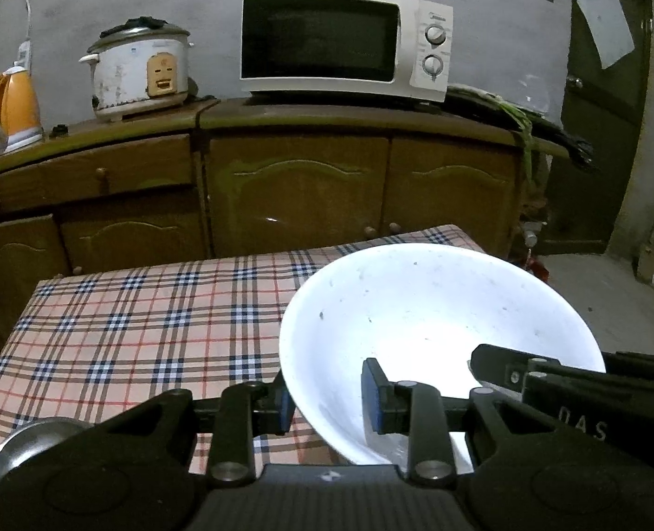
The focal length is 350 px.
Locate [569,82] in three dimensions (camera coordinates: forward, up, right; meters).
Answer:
(1.130, 0.861, 1.091)

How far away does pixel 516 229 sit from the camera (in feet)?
2.881

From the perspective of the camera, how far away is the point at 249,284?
55.7cm

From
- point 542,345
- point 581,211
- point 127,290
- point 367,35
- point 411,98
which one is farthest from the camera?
point 581,211

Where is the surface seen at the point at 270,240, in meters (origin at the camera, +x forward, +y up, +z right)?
(0.762, 0.056, -0.124)

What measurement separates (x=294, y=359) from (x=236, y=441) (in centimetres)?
6.3

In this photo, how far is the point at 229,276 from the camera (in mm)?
572

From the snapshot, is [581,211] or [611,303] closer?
[611,303]

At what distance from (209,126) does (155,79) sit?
0.268 m

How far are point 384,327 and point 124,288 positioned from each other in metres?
0.511

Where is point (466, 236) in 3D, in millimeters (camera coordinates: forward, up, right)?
(730, 67, 310)

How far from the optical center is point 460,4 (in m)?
0.918

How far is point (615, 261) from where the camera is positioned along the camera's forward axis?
174.4 centimetres

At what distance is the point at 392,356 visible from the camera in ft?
0.620

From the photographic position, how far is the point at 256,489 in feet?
0.170

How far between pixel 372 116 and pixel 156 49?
1.794 feet

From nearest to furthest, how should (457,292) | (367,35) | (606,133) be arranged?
(457,292) → (367,35) → (606,133)

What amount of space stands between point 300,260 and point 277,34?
48.2 cm

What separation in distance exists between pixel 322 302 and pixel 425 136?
636 millimetres

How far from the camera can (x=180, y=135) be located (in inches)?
23.63

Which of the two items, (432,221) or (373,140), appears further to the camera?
(432,221)

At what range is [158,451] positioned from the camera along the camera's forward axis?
5.9cm
